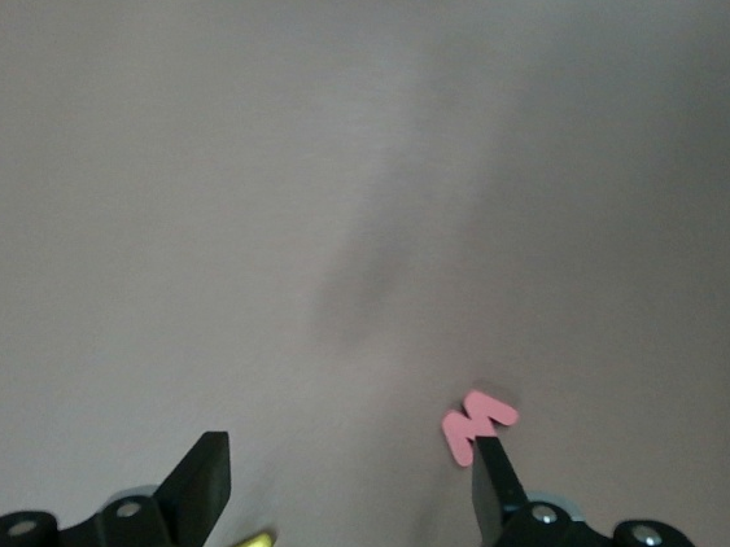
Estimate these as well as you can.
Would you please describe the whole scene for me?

The photo shows a mostly bare, plain greyish surface with soft shadows across it. Two black gripper fingers reach in from the bottom corners, and a small pink, letter-like piece lies by the tip of the right one. Part of a yellow object is just visible at the bottom edge.

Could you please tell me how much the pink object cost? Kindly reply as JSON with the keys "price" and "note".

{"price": null, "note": "The price can't be determined from the photo."}

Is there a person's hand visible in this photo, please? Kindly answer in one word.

No

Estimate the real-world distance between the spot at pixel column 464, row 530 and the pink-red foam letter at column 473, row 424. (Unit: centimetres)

About 5.3 centimeters.

